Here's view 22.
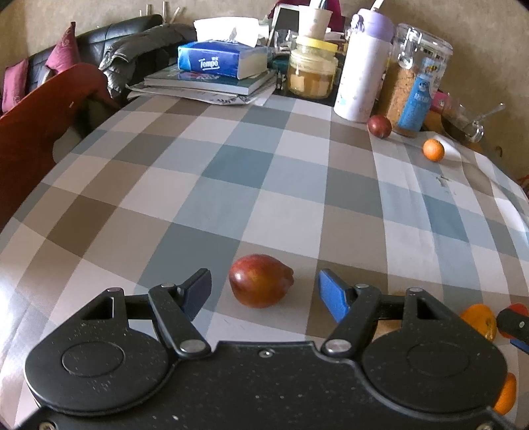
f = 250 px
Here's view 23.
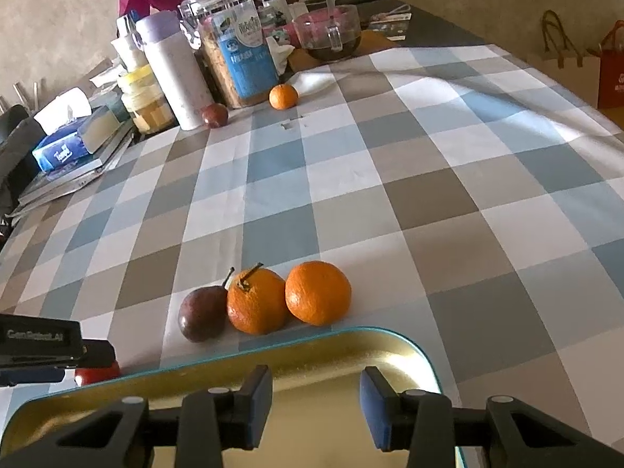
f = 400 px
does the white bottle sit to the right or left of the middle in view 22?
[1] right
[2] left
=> [1]
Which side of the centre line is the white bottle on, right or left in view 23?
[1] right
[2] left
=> [2]
